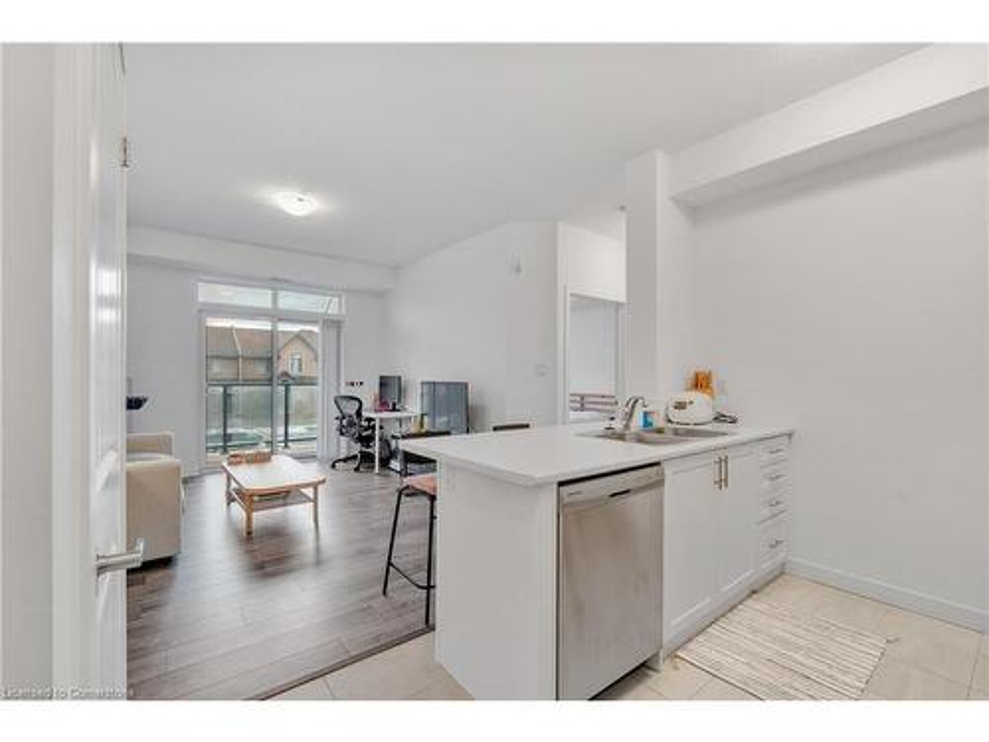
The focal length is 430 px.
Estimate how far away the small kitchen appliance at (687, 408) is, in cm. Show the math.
Edges: (666, 409), (714, 409)
Physical size ≈ 30.4 cm
Size in the image = 714 - 666 = 48 px
Distance from the camera = focal length * physical size / size in the image = 430 * 30.4 / 48 = 272.3 cm
